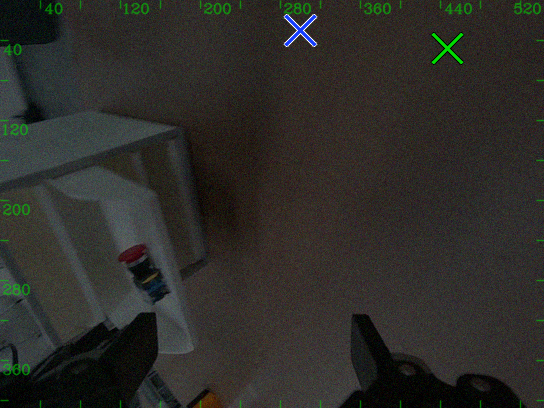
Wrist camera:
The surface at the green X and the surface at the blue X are 14.4 cm apart.
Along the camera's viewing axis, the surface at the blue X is 32.9 cm out.
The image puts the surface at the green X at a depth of 25.1 cm.
